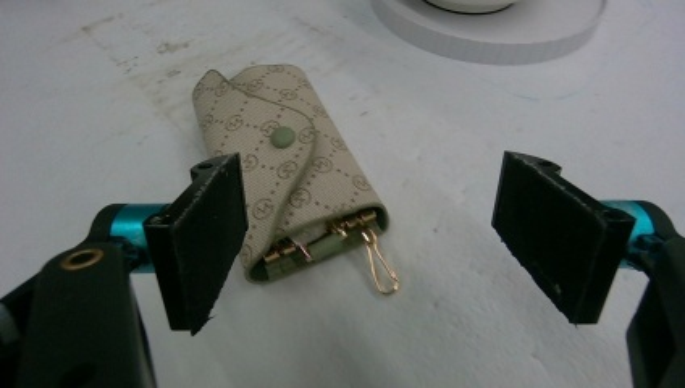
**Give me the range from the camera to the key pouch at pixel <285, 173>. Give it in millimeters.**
136

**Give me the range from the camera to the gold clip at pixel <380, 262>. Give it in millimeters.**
146

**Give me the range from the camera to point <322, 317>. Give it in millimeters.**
134

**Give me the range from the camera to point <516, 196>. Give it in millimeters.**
99

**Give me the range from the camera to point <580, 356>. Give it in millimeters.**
125

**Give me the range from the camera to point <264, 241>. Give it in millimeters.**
124

